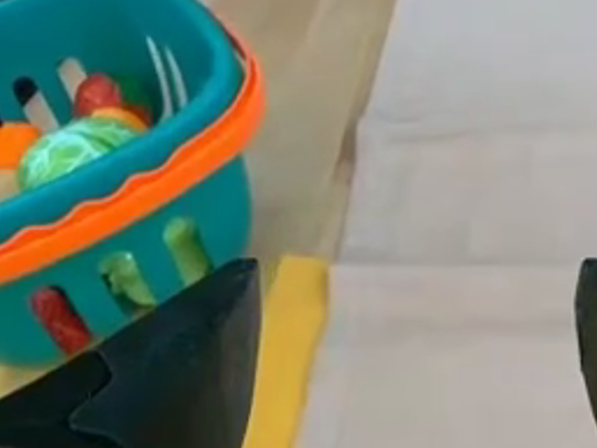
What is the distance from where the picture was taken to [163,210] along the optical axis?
11.28 inches

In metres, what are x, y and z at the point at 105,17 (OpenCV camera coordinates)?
(-0.107, -0.116, 0.422)

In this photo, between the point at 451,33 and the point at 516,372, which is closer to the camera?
the point at 516,372

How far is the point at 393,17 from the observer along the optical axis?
1.592 feet

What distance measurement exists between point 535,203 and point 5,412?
0.282 m

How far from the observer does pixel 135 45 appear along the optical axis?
423 millimetres

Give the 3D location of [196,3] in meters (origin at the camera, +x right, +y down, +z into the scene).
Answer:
(-0.043, -0.094, 0.316)

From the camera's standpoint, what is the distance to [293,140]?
0.406 meters

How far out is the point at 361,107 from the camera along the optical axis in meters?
0.413

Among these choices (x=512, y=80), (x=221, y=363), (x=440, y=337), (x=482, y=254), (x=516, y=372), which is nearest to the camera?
(x=221, y=363)

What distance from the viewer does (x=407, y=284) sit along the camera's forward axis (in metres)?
0.301

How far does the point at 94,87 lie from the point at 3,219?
0.182m

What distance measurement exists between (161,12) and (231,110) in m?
0.123

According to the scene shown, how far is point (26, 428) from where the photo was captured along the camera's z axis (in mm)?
64

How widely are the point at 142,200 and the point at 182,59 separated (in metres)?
0.130

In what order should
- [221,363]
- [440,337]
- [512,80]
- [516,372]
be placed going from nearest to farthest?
[221,363] → [516,372] → [440,337] → [512,80]

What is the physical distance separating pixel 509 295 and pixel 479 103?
138mm

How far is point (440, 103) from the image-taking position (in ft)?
1.294

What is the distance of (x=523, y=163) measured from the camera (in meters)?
0.340

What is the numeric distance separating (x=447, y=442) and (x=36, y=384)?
196mm

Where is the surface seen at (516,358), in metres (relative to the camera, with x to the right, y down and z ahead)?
(0.076, 0.047, 0.261)

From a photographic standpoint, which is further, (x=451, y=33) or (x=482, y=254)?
(x=451, y=33)
